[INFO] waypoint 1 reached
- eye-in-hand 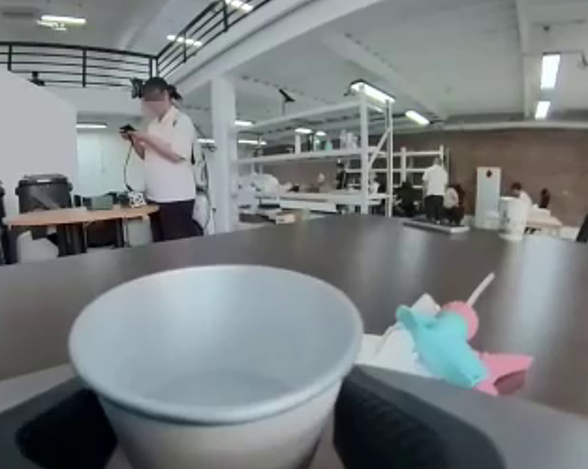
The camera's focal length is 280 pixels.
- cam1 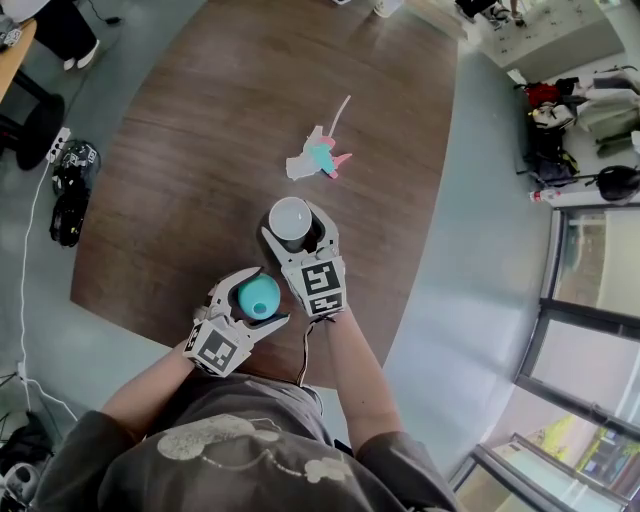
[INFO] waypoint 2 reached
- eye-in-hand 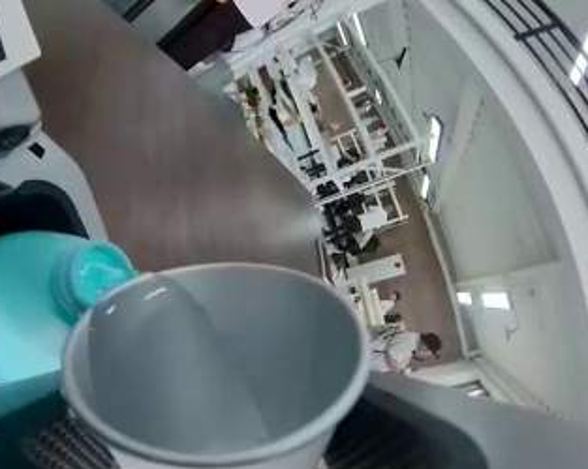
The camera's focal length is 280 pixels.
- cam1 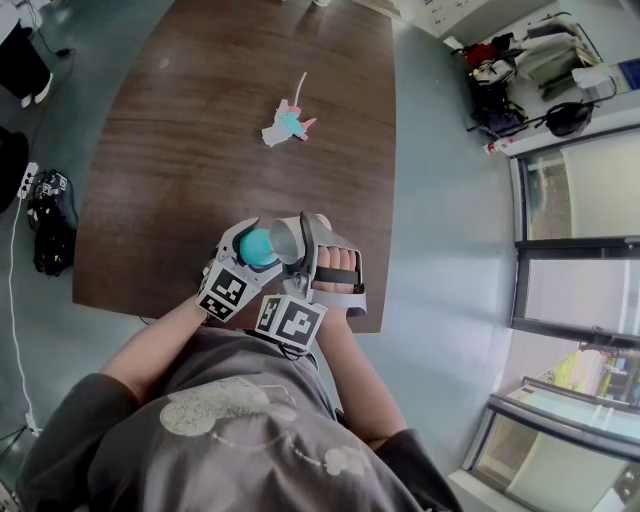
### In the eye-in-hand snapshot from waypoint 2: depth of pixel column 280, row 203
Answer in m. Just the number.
0.76

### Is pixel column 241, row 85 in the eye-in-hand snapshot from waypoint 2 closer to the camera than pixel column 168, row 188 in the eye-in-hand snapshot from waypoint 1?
no

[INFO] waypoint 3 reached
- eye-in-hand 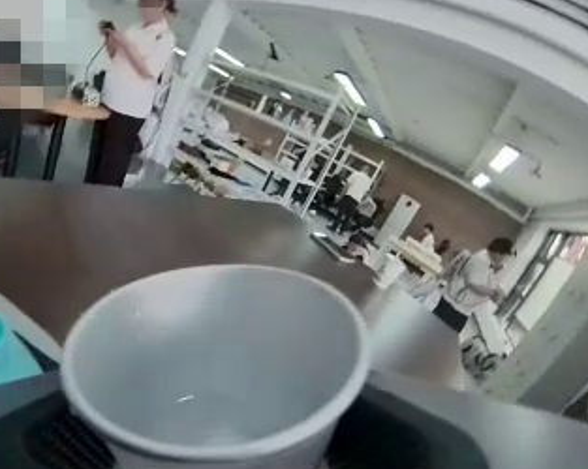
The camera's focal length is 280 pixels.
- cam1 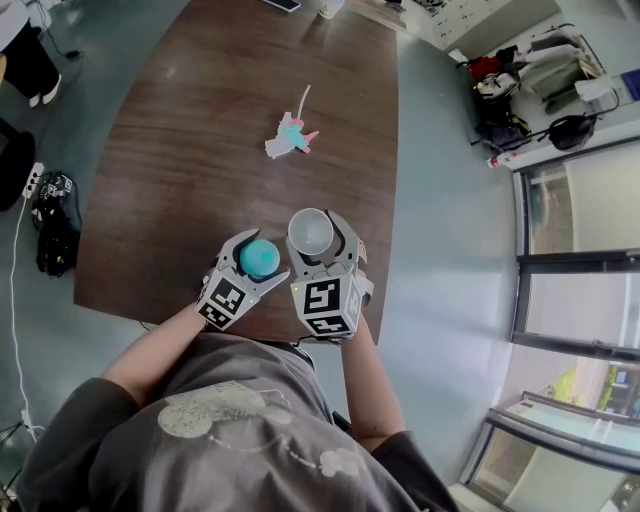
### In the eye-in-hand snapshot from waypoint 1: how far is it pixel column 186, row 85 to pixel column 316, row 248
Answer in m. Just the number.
4.82

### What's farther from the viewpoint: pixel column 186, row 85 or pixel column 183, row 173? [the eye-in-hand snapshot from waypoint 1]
pixel column 186, row 85

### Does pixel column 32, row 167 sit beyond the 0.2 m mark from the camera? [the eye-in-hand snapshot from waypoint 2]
no

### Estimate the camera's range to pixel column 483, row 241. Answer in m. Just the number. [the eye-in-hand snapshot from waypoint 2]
4.58

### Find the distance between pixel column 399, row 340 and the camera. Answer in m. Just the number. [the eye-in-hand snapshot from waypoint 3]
0.61

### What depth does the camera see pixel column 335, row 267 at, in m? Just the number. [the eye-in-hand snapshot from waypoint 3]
0.81

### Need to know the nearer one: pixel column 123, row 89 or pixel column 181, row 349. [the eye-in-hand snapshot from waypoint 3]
pixel column 181, row 349

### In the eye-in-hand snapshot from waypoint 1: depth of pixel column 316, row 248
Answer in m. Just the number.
0.51

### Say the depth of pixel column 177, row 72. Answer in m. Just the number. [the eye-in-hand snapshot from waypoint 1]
4.17

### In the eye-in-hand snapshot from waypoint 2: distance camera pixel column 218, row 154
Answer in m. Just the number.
0.51

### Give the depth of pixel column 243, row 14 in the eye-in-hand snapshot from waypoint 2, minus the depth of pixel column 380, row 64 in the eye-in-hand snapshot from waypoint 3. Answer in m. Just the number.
-2.34

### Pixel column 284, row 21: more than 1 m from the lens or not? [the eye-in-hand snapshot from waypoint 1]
yes

